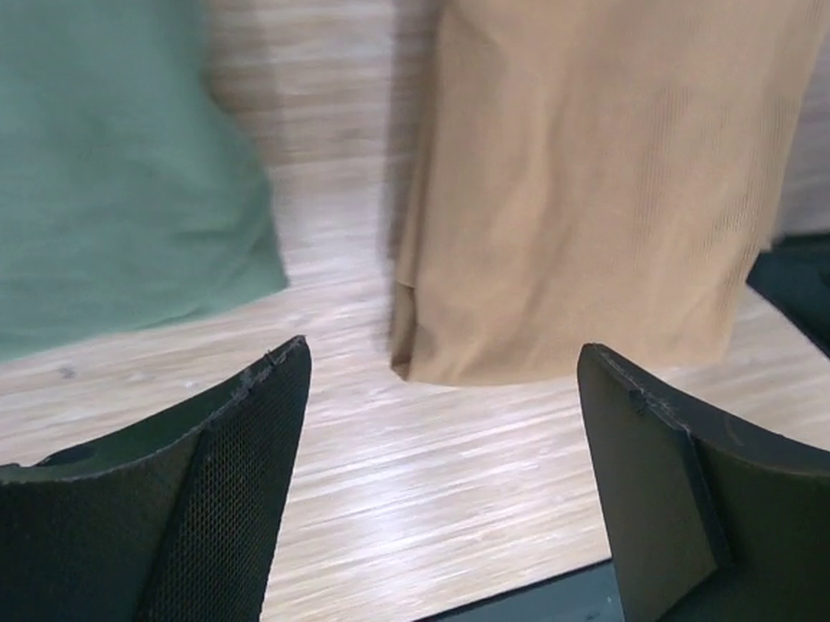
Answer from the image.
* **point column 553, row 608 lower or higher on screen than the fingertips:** Lower.
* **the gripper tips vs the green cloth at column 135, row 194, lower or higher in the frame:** Lower.
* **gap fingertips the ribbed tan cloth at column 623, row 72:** 137 mm.
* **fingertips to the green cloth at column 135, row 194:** 109 mm.
